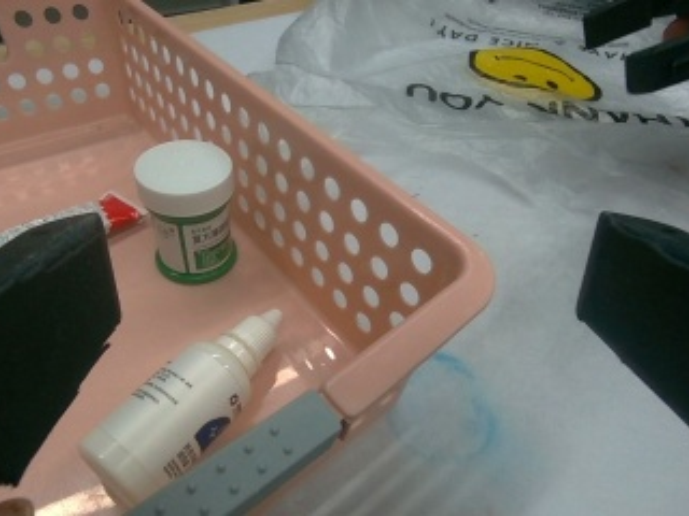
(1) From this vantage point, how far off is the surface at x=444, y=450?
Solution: roughly 7.0 inches
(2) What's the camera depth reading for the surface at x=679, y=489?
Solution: roughly 7.1 inches
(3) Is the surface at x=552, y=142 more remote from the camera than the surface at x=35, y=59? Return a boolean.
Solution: true
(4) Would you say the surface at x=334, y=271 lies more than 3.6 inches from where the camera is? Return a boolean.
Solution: true
